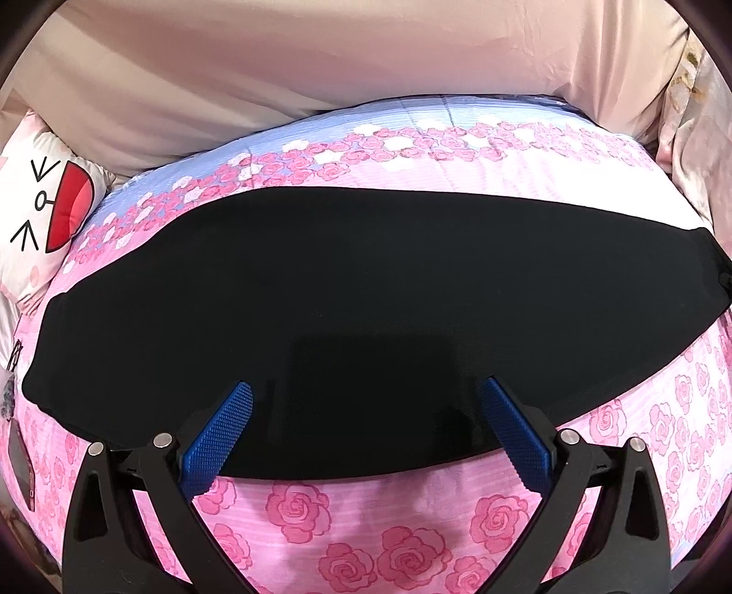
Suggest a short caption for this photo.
Black cloth on a floral bed
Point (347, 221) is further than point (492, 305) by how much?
From the camera, point (347, 221) is more distant than point (492, 305) by 4.6 centimeters.
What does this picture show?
A gripper's two fingers with blue pads reach over a large piece of black fabric spread on pink rose-patterned bedding, with a white pillow with a cartoon face at the left.
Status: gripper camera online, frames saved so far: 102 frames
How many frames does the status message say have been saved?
102 frames
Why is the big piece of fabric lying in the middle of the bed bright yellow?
It isn't yellow; the big piece of fabric in the middle is black.
